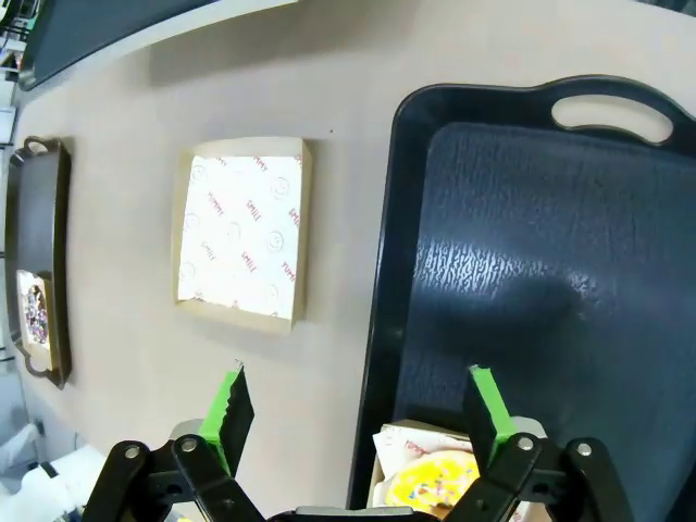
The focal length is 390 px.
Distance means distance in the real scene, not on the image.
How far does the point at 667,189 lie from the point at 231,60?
0.375m

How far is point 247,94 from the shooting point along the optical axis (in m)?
0.319

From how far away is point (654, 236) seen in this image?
200mm

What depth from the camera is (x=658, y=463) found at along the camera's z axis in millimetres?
201

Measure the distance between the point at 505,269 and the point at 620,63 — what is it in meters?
0.172

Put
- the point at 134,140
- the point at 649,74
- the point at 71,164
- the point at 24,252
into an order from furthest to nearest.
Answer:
the point at 24,252
the point at 71,164
the point at 134,140
the point at 649,74

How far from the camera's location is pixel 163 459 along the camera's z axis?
0.088 meters

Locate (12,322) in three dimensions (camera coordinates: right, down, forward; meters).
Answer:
(-0.686, 0.107, 0.584)

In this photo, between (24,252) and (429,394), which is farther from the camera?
(24,252)

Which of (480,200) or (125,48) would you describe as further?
(125,48)

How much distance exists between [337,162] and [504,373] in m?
0.194

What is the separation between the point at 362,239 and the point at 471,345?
0.108 metres

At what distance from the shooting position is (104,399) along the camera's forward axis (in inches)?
18.37

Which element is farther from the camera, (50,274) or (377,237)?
(50,274)

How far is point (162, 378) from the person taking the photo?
39.9 cm

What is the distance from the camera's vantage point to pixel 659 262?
200 millimetres

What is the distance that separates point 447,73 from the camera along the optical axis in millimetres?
250

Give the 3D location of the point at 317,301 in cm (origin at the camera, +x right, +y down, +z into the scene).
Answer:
(-2.6, 2.5, 30.7)

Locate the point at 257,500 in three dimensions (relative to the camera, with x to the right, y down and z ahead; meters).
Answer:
(-0.098, 0.246, 0.362)

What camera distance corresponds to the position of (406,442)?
24.4 centimetres

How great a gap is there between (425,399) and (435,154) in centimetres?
17.3

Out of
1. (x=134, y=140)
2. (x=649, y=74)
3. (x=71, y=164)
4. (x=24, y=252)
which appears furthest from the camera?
(x=24, y=252)

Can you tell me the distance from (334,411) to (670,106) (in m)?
0.332
